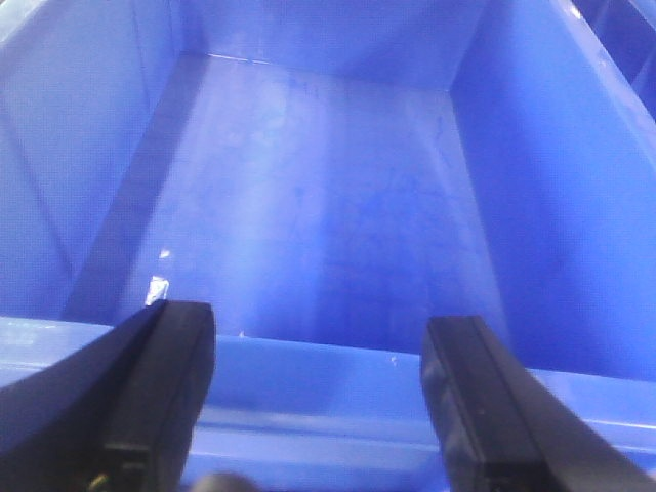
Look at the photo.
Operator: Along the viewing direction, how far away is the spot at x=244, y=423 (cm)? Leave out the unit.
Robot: 17.2
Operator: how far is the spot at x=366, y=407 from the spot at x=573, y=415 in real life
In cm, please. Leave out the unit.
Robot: 9.0
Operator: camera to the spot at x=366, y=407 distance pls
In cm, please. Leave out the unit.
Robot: 16.6
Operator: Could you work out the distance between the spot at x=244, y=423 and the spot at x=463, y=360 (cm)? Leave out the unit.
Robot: 10.2
